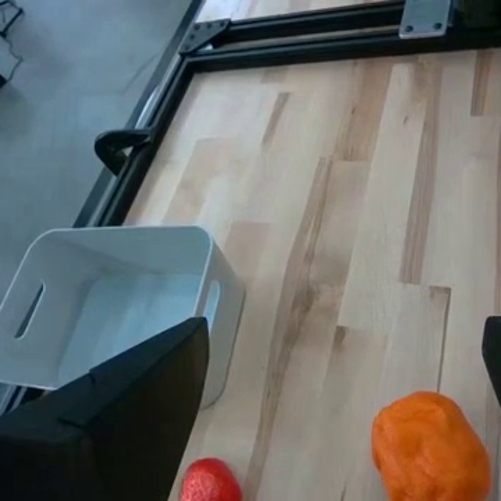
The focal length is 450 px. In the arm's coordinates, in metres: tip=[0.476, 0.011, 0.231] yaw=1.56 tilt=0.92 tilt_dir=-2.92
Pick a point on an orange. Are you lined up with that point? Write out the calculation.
Orange: at (429, 451)
Where the gripper would land, going straight down: (416, 443)
Offset right in the picture ≈ 0.007 m
Offset up in the picture ≈ -0.005 m
Picture right, in the arm's axes = (cos(yaw), sin(yaw)) = (cos(1.56), sin(1.56)) = (0.011, 1.000)
Picture up, in the arm's axes = (-sin(yaw), cos(yaw)) = (-1.000, 0.011)
Move = offset right × picture right + offset up × picture up = 0.007 × (0.011, 1.000) + (-0.005) × (-1.000, 0.011) = (0.005, 0.007) m
New position = tip + move = (0.476, 0.011) + (0.005, 0.007) = (0.481, 0.018) m
Distance to move = √(0.005² + 0.007²) = 0.009 m
Lined up (within 0.02 m)? 0.009 < 0.02, so yes
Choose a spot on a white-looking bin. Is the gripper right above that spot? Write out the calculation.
White-looking bin: at (110, 284)
Where the gripper would land, going straight down: (416, 443)
Offset right in the picture ≈ -0.295 m
Offset up in the picture ≈ 0.172 m
Picture right, in the arm's axes = (cos(yaw), sin(yaw)) = (cos(1.56), sin(1.56)) = (0.011, 1.000)
Picture up, in the arm's axes = (-sin(yaw), cos(yaw)) = (-1.000, 0.011)
Move = offset right × picture right + offset up × picture up = -0.295 × (0.011, 1.000) + 0.172 × (-1.000, 0.011) = (-0.175, -0.293) m
New position = tip + move = (0.476, 0.011) + (-0.175, -0.293) = (0.301, -0.282) m
Distance to move = √((-0.175)² + (-0.293)²) = 0.341 m
Lined up (within 0.02 m)? 0.341 ≥ 0.02, so no
